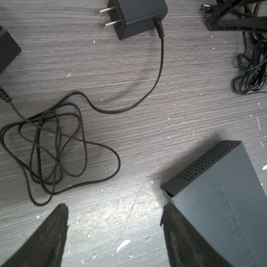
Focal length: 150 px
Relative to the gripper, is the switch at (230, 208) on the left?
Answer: no
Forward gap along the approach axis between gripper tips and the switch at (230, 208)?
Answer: 0.042 m
